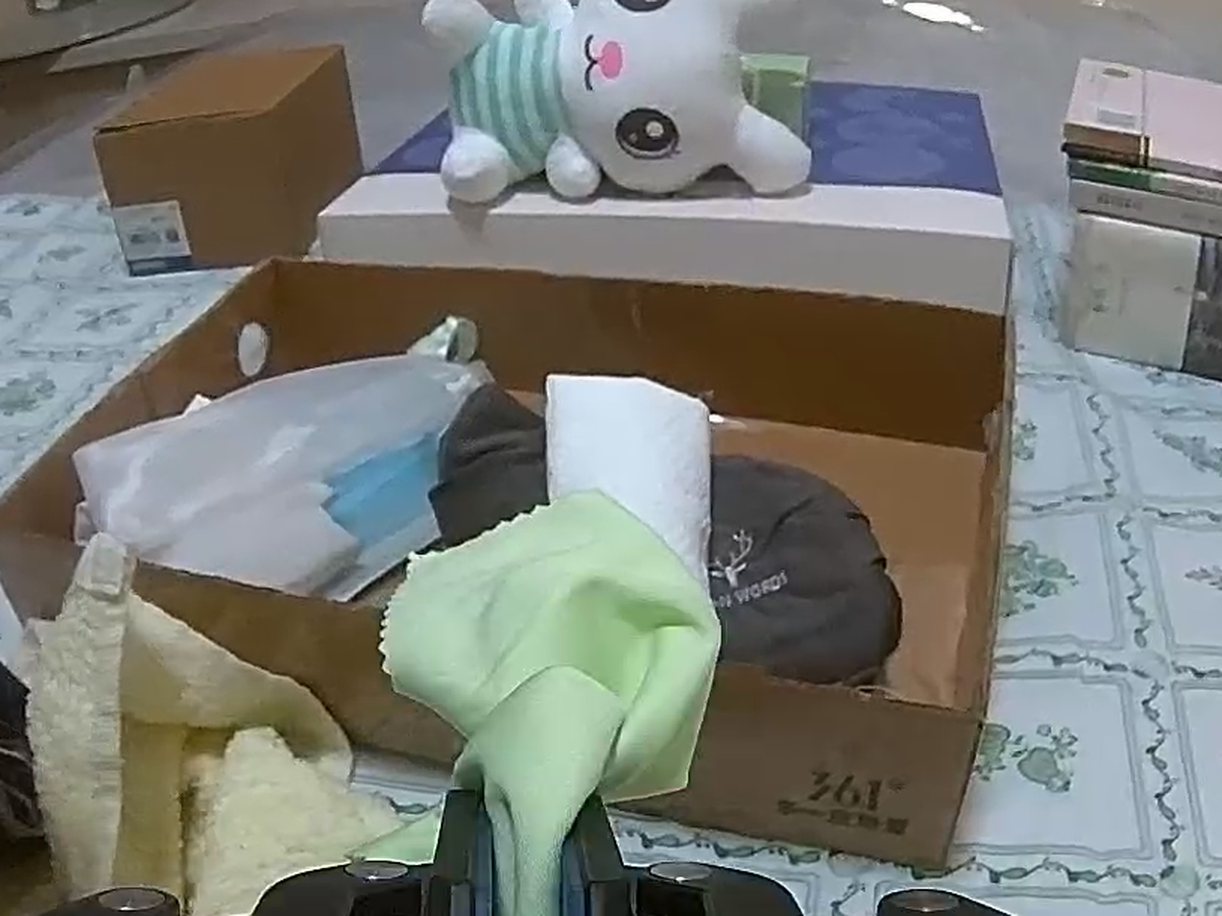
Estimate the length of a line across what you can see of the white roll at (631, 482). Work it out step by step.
Actual span ~ 5.3 cm
Endpoints: (548, 482), (711, 482)
Span in pixels = 711 - 548 = 163 px
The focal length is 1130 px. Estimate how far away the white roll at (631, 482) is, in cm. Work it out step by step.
Distance from the camera = focal length * actual span / span in pixels = 1130 * 5.3 / 163 = 36.7 cm
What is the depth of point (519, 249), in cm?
55.3
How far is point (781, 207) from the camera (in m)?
0.517
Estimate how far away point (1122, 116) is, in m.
0.474
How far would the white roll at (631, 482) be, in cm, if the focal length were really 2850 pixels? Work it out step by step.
Distance from the camera = focal length * actual span / span in pixels = 2850 * 5.3 / 163 = 92.7 cm
